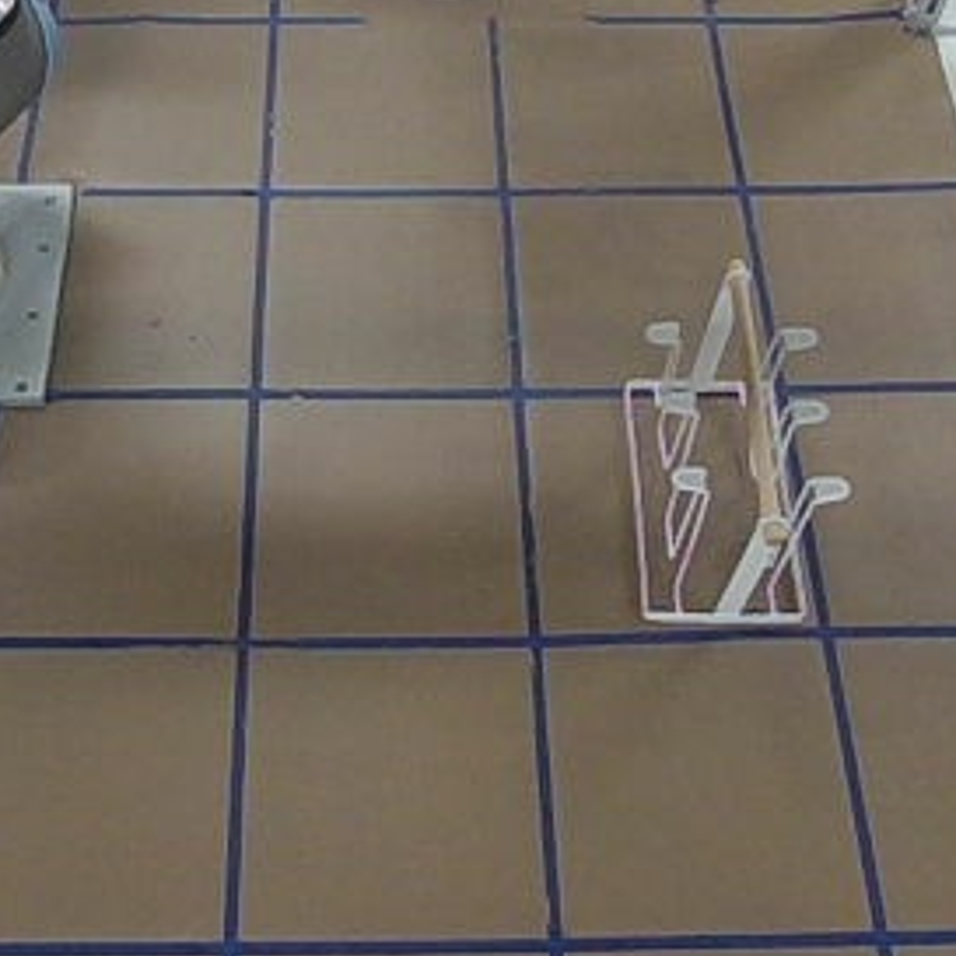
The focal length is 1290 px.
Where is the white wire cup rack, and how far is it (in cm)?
(723, 509), 111.3 cm
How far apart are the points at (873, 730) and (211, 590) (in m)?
0.545
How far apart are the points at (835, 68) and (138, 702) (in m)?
0.977
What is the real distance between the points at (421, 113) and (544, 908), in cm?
80.1
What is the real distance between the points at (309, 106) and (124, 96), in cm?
19.6
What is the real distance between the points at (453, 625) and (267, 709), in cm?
16.7
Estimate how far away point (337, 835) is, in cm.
98.5
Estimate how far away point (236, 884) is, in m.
0.968
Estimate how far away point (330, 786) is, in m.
1.005
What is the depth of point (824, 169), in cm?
130.2
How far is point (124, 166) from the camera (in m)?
1.312
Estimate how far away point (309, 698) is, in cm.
103.8
